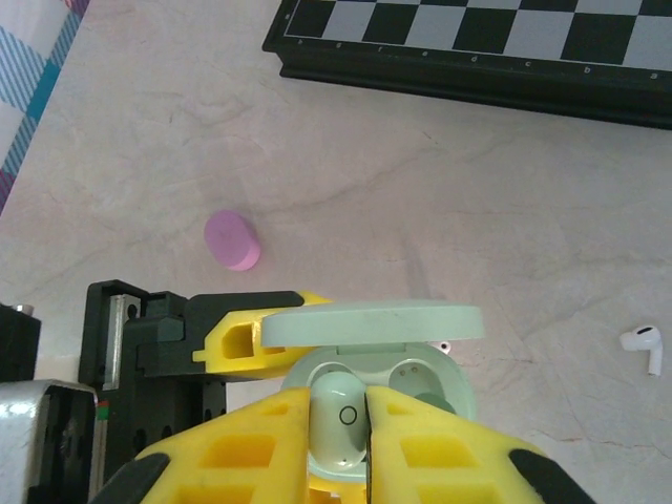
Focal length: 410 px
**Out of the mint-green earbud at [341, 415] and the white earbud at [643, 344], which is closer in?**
the mint-green earbud

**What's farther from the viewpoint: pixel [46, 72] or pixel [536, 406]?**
pixel [46, 72]

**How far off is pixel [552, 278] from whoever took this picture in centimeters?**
30.0 centimeters

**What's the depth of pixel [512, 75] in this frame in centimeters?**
30.8 centimeters

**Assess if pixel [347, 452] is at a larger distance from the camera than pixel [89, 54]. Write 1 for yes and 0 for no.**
0

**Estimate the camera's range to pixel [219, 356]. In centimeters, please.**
12.9 centimeters

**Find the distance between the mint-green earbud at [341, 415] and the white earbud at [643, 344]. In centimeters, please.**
27.1 centimeters

